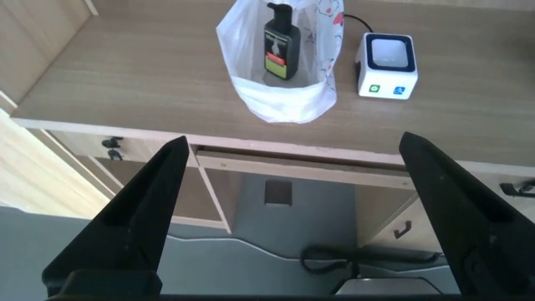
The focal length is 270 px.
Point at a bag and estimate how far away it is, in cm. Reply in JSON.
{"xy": [292, 100], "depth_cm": 40.7}
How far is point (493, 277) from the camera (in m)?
0.075
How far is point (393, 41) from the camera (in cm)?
50.9
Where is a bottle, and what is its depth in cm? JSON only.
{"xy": [281, 33], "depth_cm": 46.1}
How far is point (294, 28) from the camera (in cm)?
46.9
